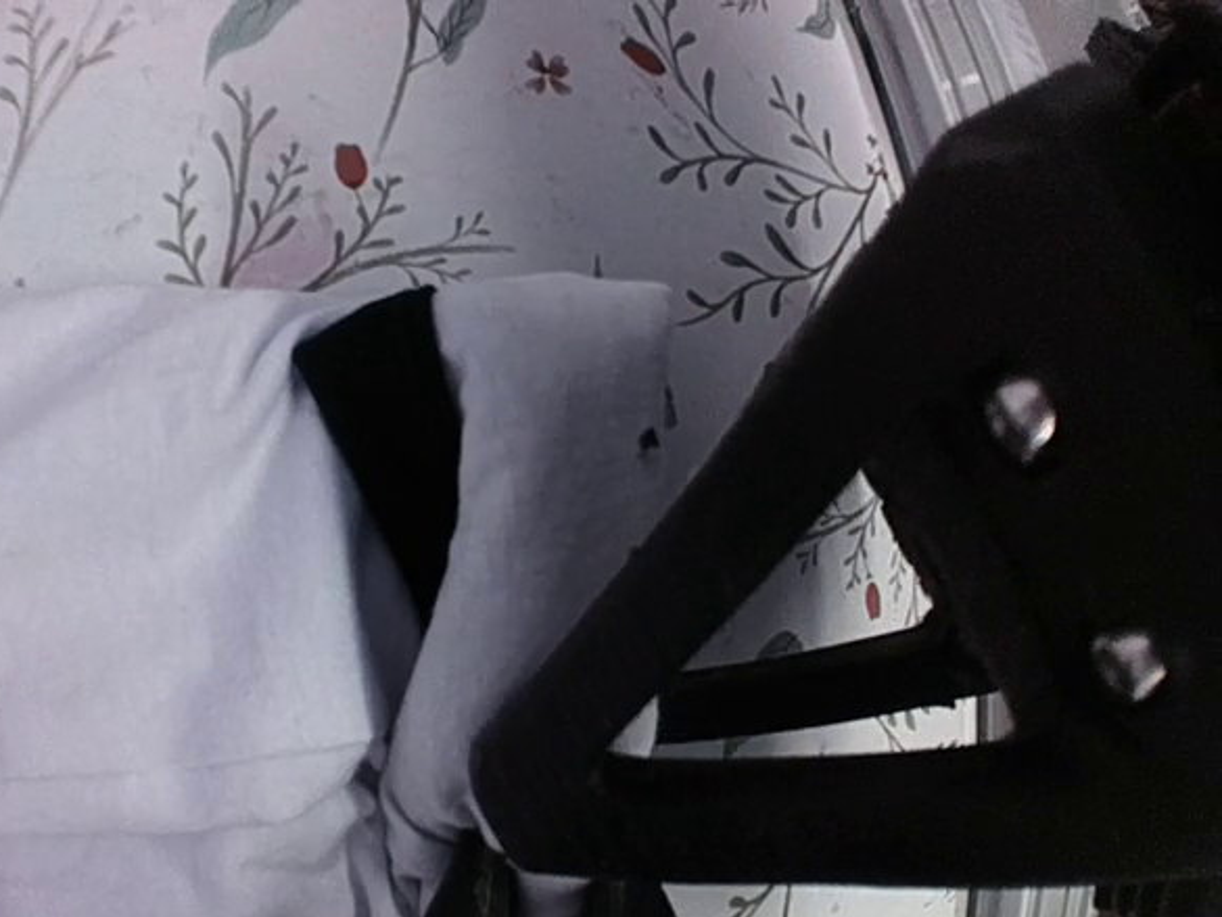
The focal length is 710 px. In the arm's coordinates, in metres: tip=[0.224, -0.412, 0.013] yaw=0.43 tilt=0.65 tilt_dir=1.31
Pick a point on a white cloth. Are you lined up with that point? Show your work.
White cloth: pixel (151, 621)
Going straight down, the gripper lands at: (549, 851)
Offset right in the picture: about -0.053 m
Offset up in the picture: about 0.034 m
Picture right, in the arm's axes = (cos(yaw), sin(yaw)) = (cos(0.43), sin(0.43)) = (0.909, 0.417)
Picture up, in the arm's axes = (-sin(yaw), cos(yaw)) = (-0.417, 0.909)
Move = offset right * picture right + offset up * picture up = -0.053 * (0.909, 0.417) + 0.034 * (-0.417, 0.909) = (-0.062, 0.009) m
New position = tip + move = (0.224, -0.412) + (-0.062, 0.009) = (0.162, -0.403) m
Length of the move = sqrt((-0.062)^2 + 0.009^2) = 0.063 m
Lined up (within 0.02 m)? 0.063 >= 0.02, so no
